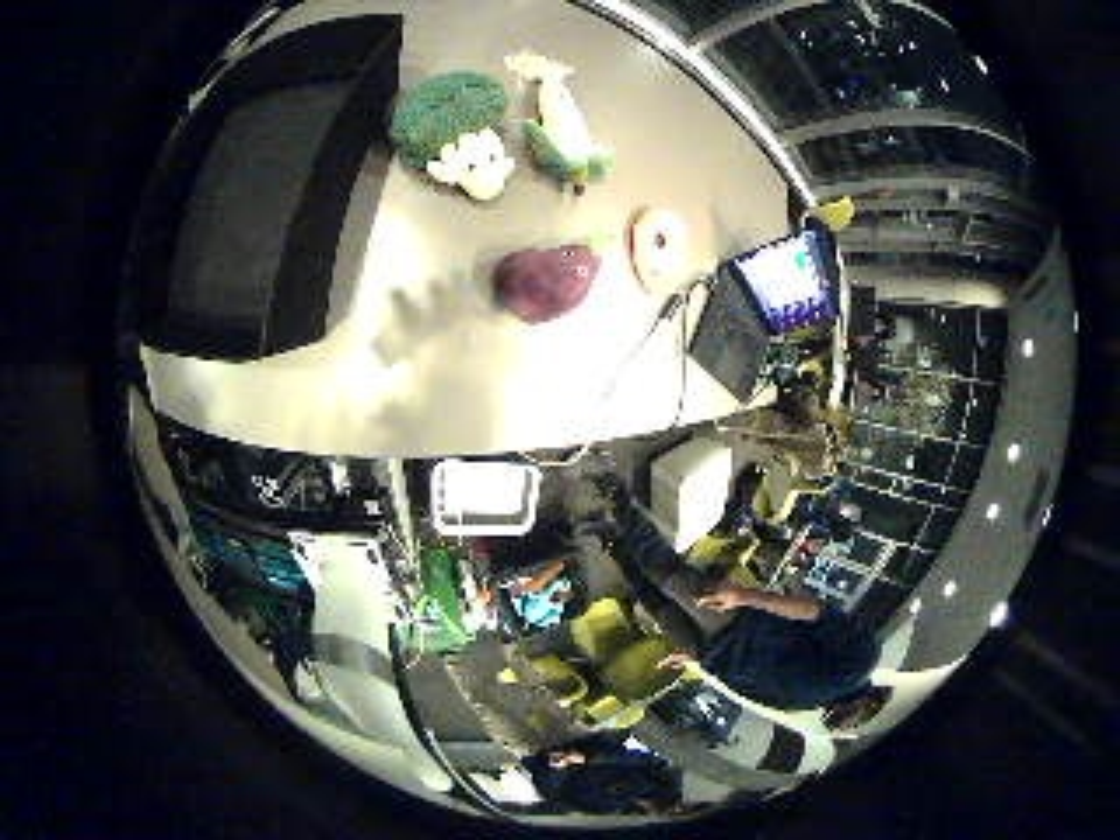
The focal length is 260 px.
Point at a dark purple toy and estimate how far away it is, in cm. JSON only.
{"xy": [544, 281], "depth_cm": 28.3}
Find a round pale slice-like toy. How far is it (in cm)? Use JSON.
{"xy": [656, 246], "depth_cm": 44.5}
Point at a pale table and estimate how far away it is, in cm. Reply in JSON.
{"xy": [439, 376], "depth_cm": 30.4}
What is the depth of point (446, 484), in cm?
82.1
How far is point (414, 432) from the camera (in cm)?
29.0
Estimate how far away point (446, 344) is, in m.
0.306
